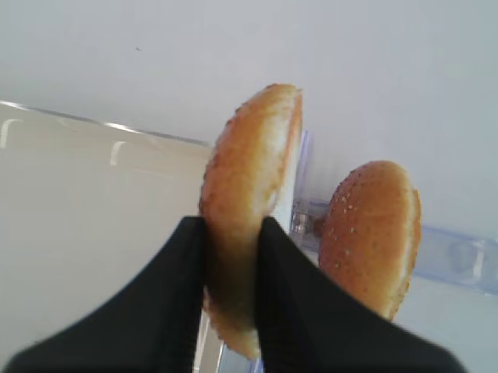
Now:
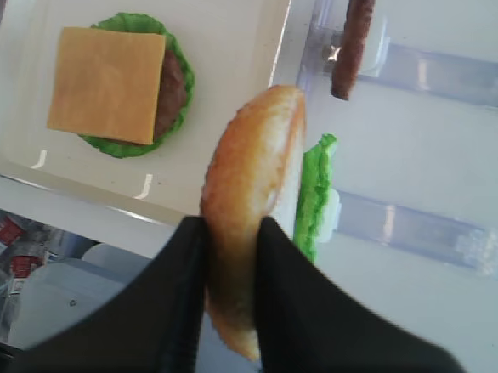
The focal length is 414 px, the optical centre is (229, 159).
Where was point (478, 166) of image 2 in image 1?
out of view
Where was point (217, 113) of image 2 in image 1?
out of view
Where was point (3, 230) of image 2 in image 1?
out of view
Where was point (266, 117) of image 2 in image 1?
moved
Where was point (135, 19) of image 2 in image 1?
out of view
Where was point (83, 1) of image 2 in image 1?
out of view
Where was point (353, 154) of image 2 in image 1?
out of view
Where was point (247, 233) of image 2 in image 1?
moved
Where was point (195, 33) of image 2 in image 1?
out of view
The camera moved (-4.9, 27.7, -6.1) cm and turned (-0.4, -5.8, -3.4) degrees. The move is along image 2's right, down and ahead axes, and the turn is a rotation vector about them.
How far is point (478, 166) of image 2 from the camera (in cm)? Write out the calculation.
Match in image 1: out of view, so can't triangulate
Depth by eye ≈ 32.4 cm
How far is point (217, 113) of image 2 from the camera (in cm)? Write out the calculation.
Match in image 1: out of view, so can't triangulate
Depth by eye ≈ 36.1 cm
